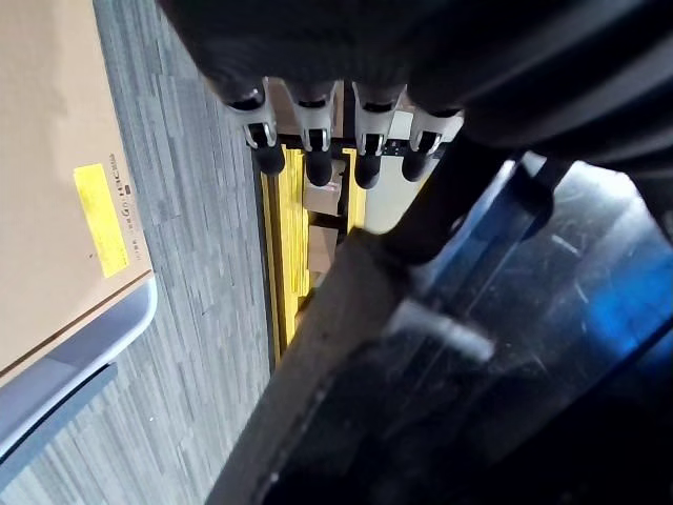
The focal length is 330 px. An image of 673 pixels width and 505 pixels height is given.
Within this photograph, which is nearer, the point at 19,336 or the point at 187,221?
the point at 19,336

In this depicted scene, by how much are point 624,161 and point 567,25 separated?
0.04 metres

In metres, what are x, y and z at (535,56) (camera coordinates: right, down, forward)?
(0.040, -0.044, 0.066)

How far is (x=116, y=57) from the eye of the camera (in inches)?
30.69

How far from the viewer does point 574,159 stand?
0.271 feet

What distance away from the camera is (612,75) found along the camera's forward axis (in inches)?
2.56

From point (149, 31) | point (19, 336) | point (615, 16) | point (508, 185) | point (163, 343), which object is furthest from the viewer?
point (163, 343)

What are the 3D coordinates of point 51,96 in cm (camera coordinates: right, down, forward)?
(-20.3, -12.2, 22.4)

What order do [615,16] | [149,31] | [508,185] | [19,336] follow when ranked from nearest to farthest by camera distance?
1. [615,16]
2. [508,185]
3. [19,336]
4. [149,31]

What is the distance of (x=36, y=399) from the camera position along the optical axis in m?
0.28

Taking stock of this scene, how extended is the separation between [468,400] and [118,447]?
1.15m

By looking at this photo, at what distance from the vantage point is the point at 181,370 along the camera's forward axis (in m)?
1.19

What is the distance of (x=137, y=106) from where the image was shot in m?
0.86

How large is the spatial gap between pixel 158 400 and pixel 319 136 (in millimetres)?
1197

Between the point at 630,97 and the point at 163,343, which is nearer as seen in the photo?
the point at 630,97

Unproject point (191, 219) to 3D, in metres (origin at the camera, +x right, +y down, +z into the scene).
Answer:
(-0.530, -0.183, 1.146)

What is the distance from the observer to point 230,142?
1353 millimetres

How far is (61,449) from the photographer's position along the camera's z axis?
0.75 m

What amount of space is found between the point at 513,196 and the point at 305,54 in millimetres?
73

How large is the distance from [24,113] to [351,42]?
25.3cm

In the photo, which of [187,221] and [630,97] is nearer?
[630,97]

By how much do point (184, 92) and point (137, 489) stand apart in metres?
1.27

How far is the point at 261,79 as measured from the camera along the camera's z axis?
10.0 centimetres
